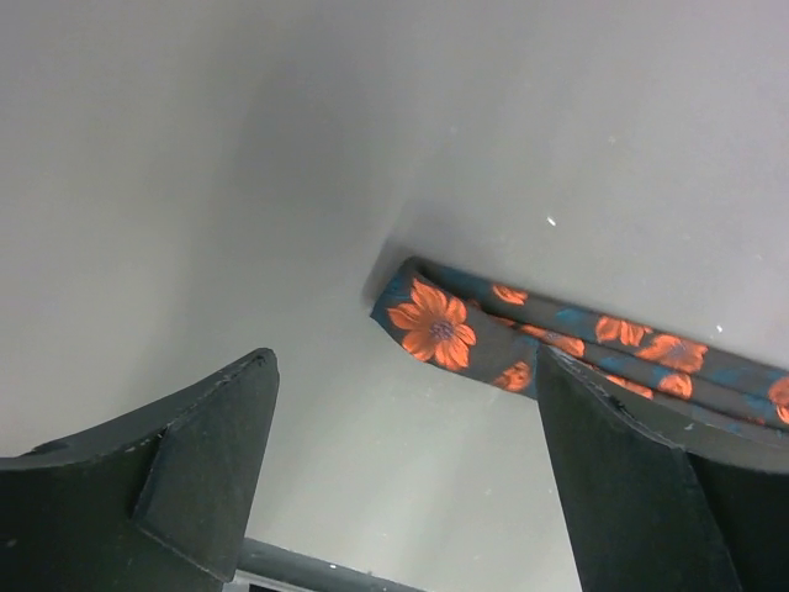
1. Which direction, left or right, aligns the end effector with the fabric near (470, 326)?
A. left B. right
B
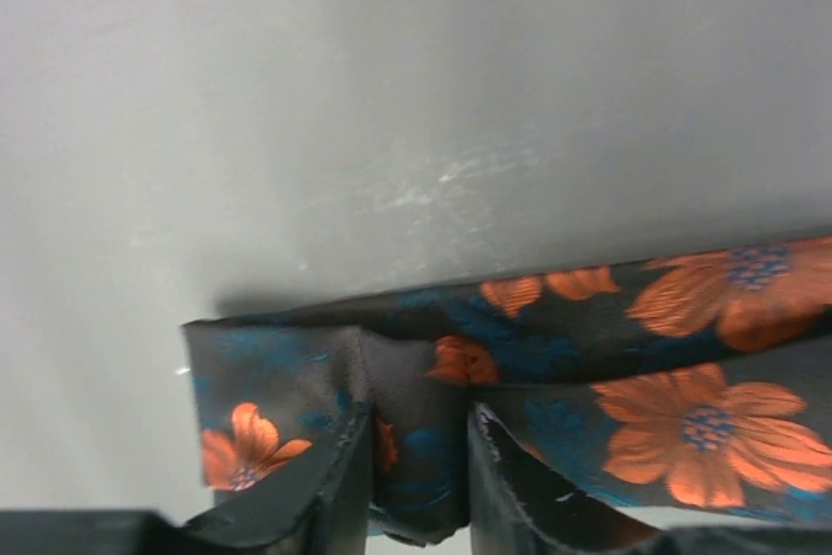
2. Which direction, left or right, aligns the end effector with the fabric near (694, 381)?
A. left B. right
B
